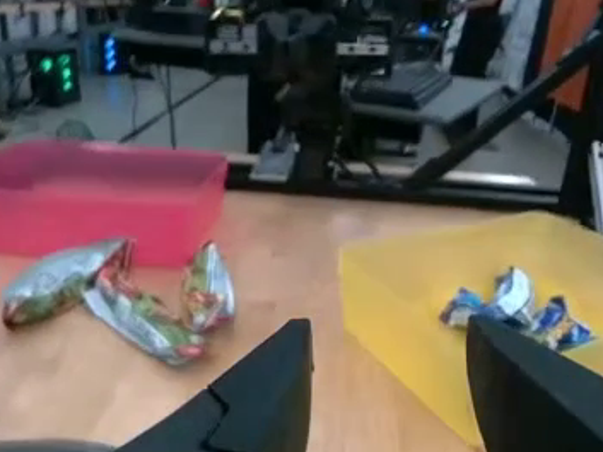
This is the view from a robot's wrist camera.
**Question:** Distance from camera to pixel (140,232): does it exceed 800 millimeters?
**Answer:** No.

**Question:** If I'm looking through this camera, how far away is pixel (578,162), in millimeters? Leave out the unit.
**Answer:** 736

**Question:** If you measured from the camera, would pixel (41,23) or pixel (279,38) be closer?
**Answer:** pixel (279,38)

**Question:** I'd like the distance from the camera to pixel (598,188). Measure in millimeters. Leave out the unit.
**Answer:** 695

**Question:** Any idea how far pixel (597,324) is from pixel (299,159), in millimeters? Leave out the unit.
**Answer:** 424

**Question:** Is it pixel (299,159) or pixel (597,324) that's farther from the camera?
**Answer:** pixel (299,159)

